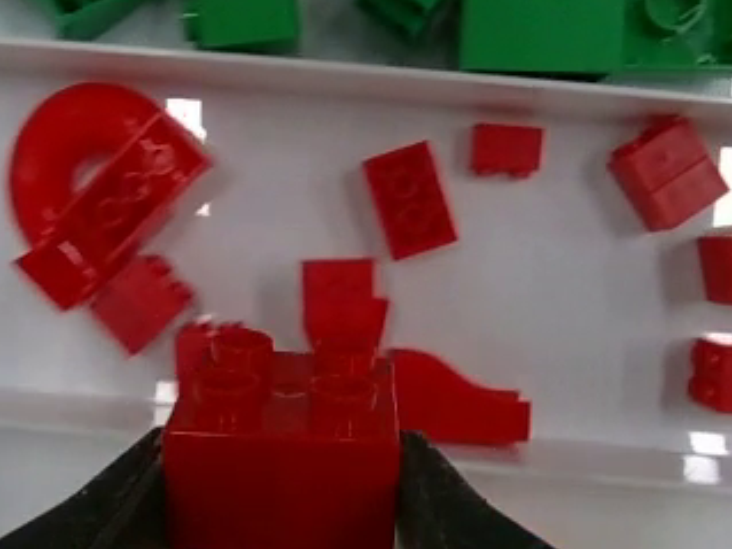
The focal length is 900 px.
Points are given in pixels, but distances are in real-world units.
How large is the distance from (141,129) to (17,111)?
3.8 centimetres

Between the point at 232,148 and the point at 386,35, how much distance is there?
0.144 feet

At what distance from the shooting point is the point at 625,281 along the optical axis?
0.219m

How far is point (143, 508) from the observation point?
0.362ft

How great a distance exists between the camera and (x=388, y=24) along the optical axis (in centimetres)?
20.0

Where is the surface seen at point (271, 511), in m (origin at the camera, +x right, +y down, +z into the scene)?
(-0.013, 0.032, 0.119)

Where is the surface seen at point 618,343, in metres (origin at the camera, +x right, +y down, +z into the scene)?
(0.061, 0.017, 0.219)

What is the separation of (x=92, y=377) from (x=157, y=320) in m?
0.028

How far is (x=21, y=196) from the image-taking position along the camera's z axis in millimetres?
206

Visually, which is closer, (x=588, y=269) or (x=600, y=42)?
(x=600, y=42)

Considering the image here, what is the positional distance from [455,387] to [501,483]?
3.2cm

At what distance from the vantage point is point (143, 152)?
0.199m

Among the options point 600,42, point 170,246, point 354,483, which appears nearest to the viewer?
point 354,483

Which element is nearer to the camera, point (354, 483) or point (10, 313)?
point (354, 483)

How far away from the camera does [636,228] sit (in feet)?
0.716

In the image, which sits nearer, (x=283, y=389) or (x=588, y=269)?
(x=283, y=389)

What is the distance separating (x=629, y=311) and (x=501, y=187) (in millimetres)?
43

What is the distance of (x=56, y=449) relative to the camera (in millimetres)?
219

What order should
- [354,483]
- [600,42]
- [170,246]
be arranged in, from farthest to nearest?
[170,246]
[600,42]
[354,483]

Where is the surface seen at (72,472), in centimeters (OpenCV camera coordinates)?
(-7.4, 4.9, 21.9)

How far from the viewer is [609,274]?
0.218m

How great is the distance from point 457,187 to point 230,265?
0.188 ft

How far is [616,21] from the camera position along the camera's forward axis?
18.5 cm
